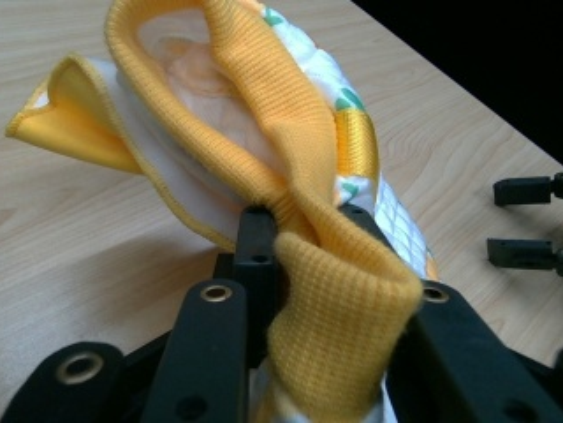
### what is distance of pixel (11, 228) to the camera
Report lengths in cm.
20.9 cm

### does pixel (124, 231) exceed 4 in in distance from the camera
yes

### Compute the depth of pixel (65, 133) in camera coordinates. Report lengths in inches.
5.5 in

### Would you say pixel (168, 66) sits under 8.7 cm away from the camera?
no

